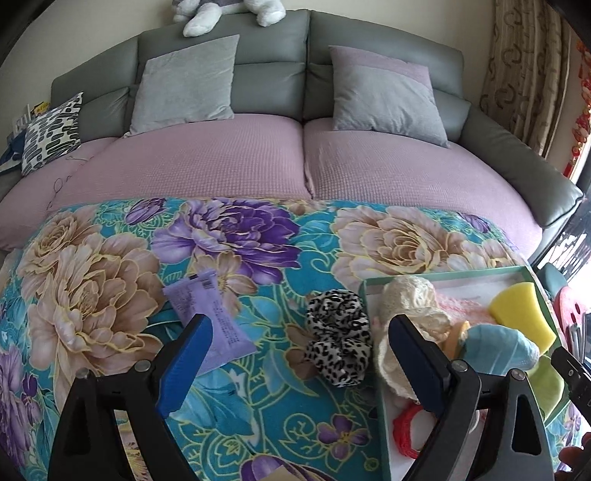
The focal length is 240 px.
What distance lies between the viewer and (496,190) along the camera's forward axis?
19.07 inches

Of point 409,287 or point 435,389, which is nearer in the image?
point 435,389

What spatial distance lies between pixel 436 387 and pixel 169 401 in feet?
0.311

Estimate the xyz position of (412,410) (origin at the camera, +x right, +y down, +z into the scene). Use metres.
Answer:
(0.098, 0.140, 0.141)

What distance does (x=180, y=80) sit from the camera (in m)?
0.596

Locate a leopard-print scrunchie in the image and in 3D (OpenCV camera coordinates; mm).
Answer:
[337,336], at (37, 83, 192)

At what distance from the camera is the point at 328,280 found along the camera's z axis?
10.25 inches

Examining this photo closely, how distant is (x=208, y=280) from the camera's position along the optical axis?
22.3 cm

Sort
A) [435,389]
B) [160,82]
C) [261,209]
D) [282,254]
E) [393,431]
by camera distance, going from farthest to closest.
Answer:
1. [160,82]
2. [261,209]
3. [282,254]
4. [393,431]
5. [435,389]

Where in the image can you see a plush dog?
(223, 7)

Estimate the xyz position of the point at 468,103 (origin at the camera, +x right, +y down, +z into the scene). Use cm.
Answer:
(83.3, -68.0, 77.1)

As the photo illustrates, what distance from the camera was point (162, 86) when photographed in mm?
590

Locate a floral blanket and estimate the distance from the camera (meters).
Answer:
(107, 294), 0.218 meters

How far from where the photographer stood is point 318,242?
0.299 meters

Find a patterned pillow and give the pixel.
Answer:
(51, 133)

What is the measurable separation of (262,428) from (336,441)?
63mm

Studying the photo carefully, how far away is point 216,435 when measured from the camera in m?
0.138

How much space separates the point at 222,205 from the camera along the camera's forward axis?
34.8cm

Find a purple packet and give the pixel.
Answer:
(214, 316)

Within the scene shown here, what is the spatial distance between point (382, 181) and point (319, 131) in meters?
0.326

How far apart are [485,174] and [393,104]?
360 millimetres

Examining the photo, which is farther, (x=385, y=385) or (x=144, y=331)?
(x=144, y=331)

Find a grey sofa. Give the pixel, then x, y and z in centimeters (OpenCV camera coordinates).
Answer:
(269, 71), at (-9.8, -63.2, 71.8)
